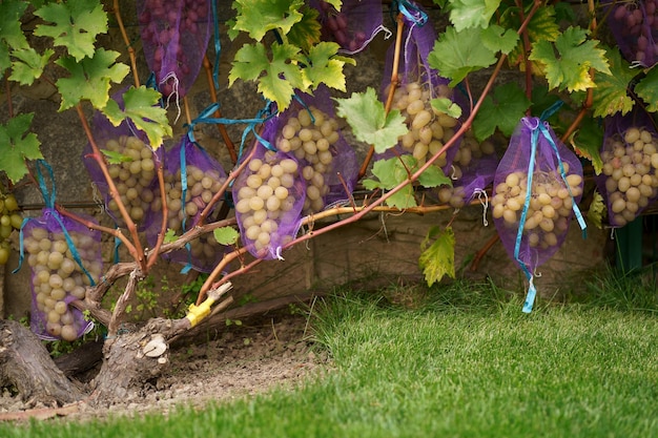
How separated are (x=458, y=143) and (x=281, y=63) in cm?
60

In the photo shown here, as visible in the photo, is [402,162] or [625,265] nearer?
[402,162]

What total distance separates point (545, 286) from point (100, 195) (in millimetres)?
1670

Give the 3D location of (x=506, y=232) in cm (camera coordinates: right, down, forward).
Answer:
(55, 4, 273)

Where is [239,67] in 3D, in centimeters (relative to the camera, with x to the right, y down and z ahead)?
(-26, -44, 258)

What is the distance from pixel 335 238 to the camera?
3.31 meters

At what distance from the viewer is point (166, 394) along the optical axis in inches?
101

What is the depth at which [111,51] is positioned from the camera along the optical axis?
2.55 meters

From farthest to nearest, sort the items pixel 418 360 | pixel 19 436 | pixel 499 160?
pixel 499 160 → pixel 418 360 → pixel 19 436

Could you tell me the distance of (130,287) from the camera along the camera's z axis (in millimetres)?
2658

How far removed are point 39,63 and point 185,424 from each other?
1189 mm

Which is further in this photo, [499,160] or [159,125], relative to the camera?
[499,160]

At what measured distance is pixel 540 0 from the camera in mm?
2609

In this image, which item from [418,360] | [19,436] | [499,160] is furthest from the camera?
[499,160]

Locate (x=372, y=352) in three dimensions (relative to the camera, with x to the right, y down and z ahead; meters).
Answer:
(0.13, 0.39, 2.59)

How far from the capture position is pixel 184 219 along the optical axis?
9.24 ft

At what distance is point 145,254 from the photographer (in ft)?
8.93

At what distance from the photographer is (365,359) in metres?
2.54

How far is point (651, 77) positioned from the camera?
281 centimetres

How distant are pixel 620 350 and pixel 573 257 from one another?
778mm

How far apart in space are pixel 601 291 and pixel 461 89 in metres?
1.00

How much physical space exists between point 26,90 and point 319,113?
3.78 ft
